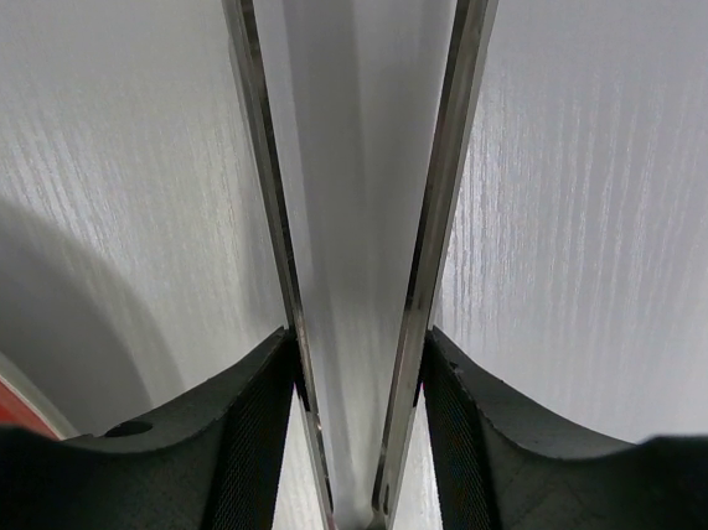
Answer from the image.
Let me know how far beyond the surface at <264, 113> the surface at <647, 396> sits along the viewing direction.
47 mm
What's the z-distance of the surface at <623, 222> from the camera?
137 mm
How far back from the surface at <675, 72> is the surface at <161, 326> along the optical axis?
29 mm
